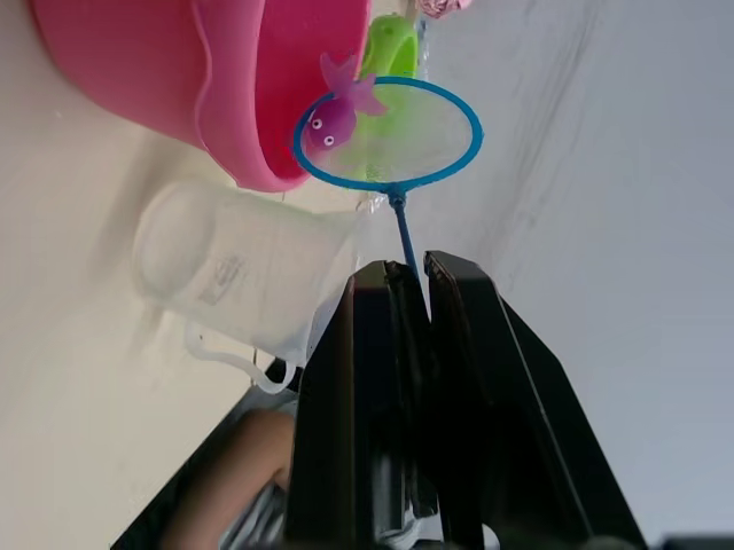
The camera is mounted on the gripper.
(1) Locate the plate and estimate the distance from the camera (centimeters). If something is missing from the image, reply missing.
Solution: missing
(2) Can you tell how far the surface at (x=327, y=169) is from the camera?
Solution: 16.9 centimetres.
(3) distance camera the pink fish
If something is missing from the image, reply missing.
Solution: 18.0 centimetres.
(4) Which is closer: the surface at (x=584, y=22), the surface at (x=535, y=346)?
Solution: The surface at (x=535, y=346).
